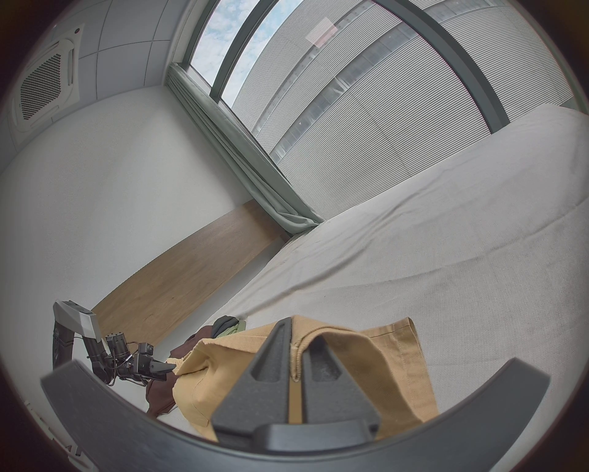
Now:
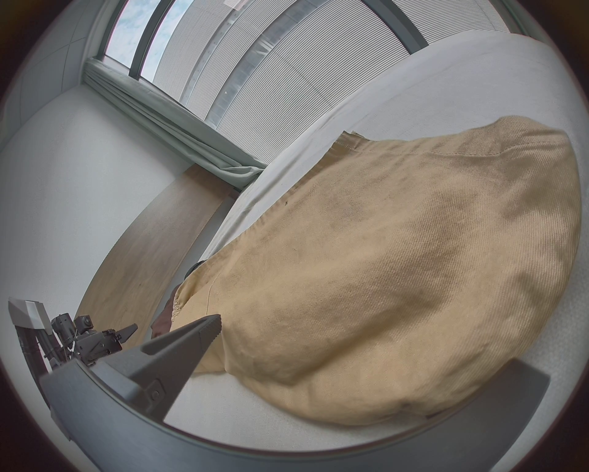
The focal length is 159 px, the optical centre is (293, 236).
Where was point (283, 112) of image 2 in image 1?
[350, 173]
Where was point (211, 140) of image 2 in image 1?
[275, 183]
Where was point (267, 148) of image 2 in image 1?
[326, 204]
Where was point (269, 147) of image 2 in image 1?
[328, 204]
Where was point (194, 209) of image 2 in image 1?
[243, 244]
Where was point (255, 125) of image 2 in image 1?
[319, 179]
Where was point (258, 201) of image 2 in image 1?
[300, 289]
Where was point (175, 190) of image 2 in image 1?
[231, 219]
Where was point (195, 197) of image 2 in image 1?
[247, 231]
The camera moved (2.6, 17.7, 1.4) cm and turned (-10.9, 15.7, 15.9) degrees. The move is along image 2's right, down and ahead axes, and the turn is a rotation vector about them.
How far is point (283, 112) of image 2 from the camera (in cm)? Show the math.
Same point in image 1: (350, 173)
Lens distortion: too large to triangulate
Depth by eye ~ 84.3 cm
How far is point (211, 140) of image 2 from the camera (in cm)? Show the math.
Same point in image 1: (275, 183)
Lens distortion: too large to triangulate
Depth by eye ~ 94.9 cm
